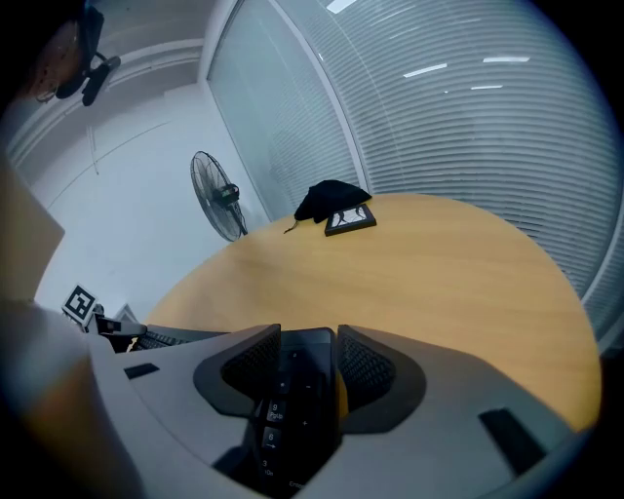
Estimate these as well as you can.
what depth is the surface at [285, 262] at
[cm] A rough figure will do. 30 centimeters.
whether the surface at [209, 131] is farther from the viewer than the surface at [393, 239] yes
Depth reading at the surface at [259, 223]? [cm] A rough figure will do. 142 centimeters, roughly.
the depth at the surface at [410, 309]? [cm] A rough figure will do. The surface at [410, 309] sits about 12 centimeters away.
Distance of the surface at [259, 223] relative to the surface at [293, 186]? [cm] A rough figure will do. approx 64 centimeters
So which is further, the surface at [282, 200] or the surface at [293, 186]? Probably the surface at [282, 200].
